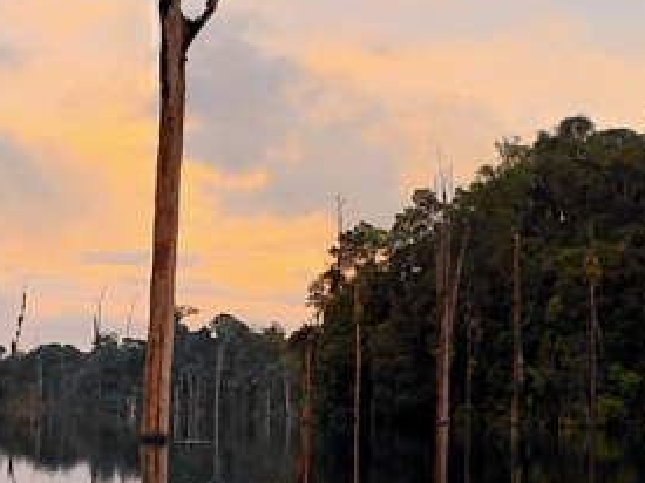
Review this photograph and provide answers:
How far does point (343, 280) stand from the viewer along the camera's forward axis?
66.4m

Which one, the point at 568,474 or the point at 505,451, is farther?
the point at 505,451

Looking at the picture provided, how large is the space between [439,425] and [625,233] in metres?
11.7

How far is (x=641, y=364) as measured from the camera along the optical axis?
5296cm

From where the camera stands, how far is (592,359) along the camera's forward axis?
47.8 metres

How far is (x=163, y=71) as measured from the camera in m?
13.9

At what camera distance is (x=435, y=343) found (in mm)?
56773

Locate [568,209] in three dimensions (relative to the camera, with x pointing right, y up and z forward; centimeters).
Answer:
(1094, 141, 6059)

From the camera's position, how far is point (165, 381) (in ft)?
47.9

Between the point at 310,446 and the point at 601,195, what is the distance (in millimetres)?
27166

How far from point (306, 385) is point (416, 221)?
10.2m

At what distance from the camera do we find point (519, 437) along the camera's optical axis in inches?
1733

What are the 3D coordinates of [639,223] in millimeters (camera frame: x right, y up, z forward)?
(12923, 722, 55784)

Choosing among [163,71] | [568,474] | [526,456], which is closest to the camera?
[163,71]

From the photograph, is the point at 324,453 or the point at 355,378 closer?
the point at 324,453

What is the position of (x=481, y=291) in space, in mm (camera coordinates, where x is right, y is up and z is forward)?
(6830, -2160, 58360)

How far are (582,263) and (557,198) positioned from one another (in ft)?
21.4

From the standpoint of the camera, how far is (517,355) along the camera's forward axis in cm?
5095

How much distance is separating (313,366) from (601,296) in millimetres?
20110

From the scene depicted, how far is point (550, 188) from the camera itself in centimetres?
6069

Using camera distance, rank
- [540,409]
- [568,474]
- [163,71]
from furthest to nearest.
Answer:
[540,409] → [568,474] → [163,71]

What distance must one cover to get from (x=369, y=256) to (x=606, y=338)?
1594cm
